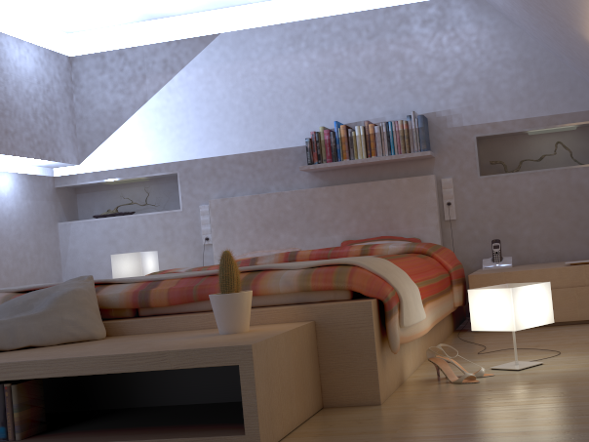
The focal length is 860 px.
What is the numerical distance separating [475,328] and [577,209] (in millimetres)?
2516

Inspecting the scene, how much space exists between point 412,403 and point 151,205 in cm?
415

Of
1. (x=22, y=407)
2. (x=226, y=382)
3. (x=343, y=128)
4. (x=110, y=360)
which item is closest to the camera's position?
(x=110, y=360)

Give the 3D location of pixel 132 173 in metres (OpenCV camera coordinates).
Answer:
(-1.21, -0.36, 6.60)

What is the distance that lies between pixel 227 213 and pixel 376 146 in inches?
47.5

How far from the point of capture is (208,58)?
6425mm

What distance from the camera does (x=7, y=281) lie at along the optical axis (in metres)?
6.10

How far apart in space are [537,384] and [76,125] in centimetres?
468

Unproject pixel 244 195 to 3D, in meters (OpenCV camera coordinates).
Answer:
(-0.36, -0.18, 6.33)

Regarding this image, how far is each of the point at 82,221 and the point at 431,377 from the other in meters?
3.96

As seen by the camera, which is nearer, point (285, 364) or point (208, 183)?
point (285, 364)

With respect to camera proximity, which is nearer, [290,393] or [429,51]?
[290,393]

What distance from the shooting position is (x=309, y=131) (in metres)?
6.19

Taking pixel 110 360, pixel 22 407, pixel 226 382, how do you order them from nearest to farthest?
pixel 110 360 → pixel 22 407 → pixel 226 382

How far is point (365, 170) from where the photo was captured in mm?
6067

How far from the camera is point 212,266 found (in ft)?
17.1

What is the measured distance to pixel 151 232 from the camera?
6.54 metres

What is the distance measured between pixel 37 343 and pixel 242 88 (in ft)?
11.8

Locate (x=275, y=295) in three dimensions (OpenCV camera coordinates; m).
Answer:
(-0.07, 0.27, 3.20)

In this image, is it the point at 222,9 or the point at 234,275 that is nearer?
the point at 234,275

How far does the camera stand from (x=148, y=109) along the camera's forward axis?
21.5ft

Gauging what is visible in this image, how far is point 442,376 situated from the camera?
3.44 m

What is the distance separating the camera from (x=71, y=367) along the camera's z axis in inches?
101
